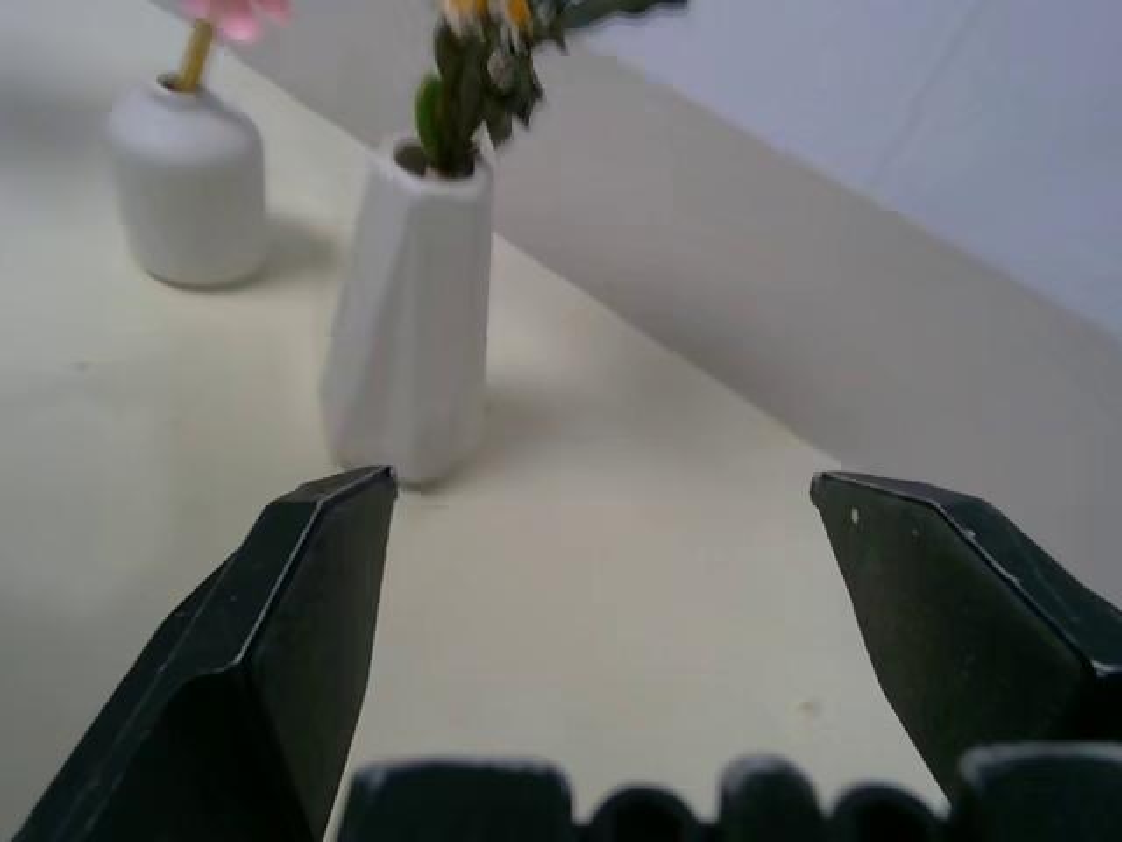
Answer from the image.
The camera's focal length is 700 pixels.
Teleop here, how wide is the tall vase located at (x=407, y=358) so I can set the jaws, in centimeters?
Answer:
6.4cm
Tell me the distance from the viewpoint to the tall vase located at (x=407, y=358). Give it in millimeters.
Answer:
285mm
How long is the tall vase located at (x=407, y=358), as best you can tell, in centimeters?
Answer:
14.7cm
